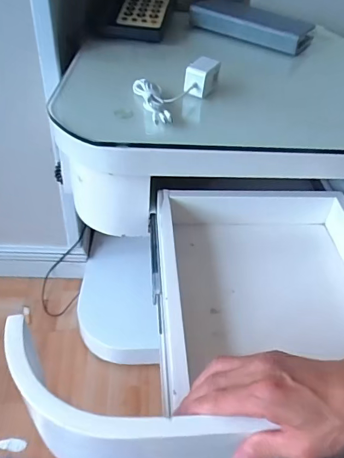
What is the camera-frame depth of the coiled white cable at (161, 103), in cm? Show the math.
Opposite edges: (132, 88), (198, 88)
Actual size parallel to the image plane ≈ 9.4 cm
Size in pixels = 198 - 132 = 66 px
Focal length ≈ 410 px
Distance = focal length × actual size / size in pixels = 410 × 9.4 / 66 = 58.4 cm
